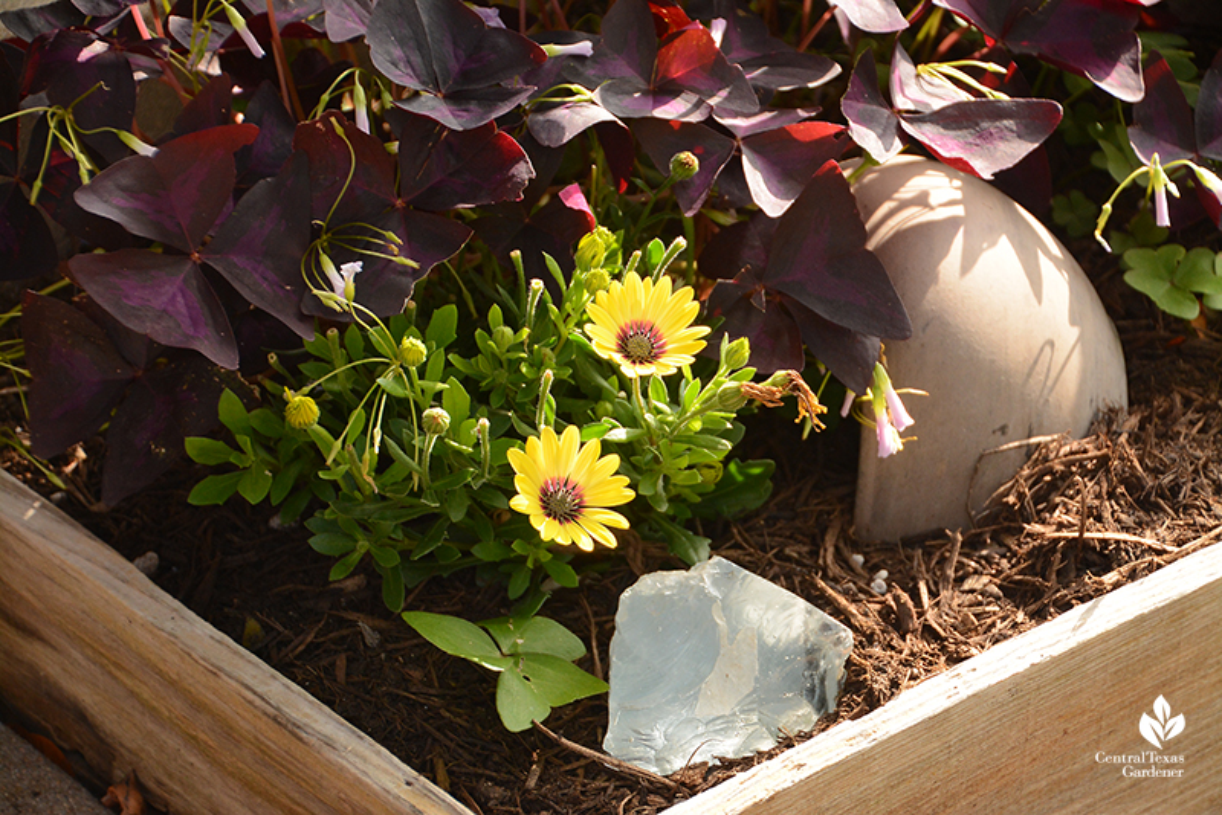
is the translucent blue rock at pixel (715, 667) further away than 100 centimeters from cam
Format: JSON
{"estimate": false}

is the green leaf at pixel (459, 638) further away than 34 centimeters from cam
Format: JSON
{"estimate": true}

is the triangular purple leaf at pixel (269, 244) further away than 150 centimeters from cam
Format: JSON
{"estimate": false}

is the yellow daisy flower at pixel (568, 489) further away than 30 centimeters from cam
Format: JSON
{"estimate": true}

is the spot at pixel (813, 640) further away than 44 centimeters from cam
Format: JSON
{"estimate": true}

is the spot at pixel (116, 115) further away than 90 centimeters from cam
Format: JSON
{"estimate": false}

